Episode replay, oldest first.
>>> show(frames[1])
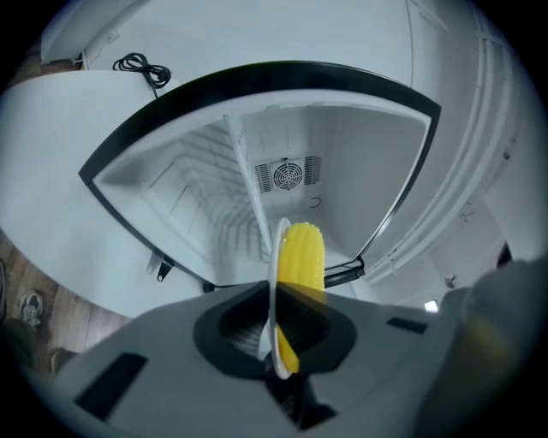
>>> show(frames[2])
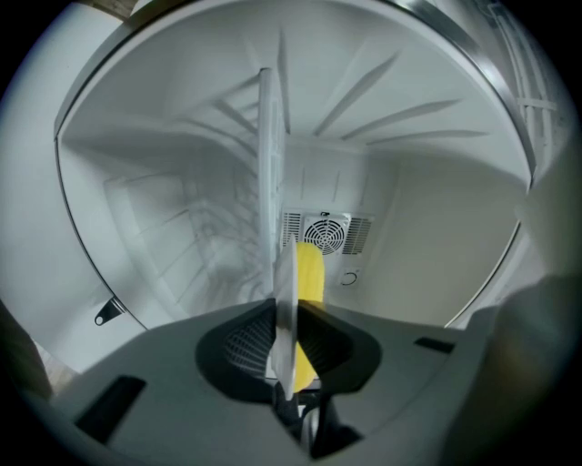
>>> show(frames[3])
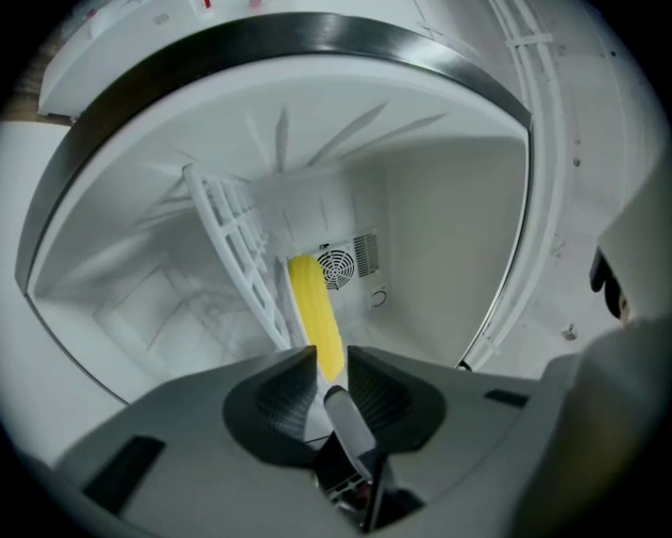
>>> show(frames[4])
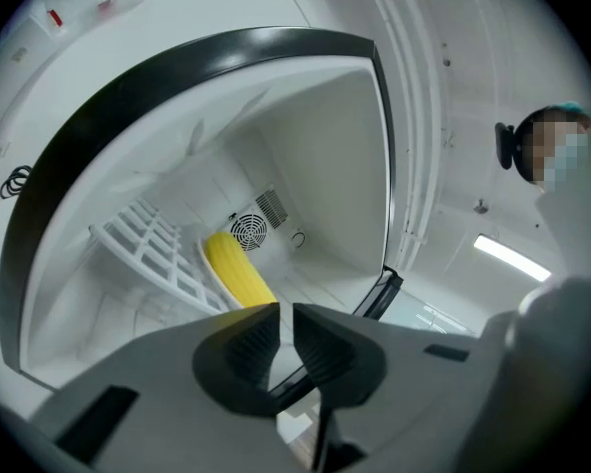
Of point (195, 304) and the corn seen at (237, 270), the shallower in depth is point (195, 304).
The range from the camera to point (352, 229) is 27.3 cm.
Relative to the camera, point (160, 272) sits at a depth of 8.9 cm.
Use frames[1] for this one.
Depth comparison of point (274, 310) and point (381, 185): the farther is point (381, 185).
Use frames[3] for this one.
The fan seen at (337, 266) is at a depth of 29.3 cm.
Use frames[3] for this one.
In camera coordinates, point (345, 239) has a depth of 27.7 cm.
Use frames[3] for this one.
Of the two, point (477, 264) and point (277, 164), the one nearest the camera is point (277, 164).
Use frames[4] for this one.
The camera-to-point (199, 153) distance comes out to 18.5 cm.
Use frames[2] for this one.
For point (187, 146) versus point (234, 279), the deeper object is point (234, 279).
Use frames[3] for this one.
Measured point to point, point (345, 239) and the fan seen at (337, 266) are 5.1 cm apart.
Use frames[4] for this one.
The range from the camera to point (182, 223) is 21.5 cm.
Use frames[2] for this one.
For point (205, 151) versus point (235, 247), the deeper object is point (235, 247).
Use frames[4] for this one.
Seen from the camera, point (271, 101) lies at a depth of 10.0 cm.
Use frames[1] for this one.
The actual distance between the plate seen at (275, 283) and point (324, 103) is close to 16.1 cm.
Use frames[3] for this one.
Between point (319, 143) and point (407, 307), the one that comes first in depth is point (319, 143).
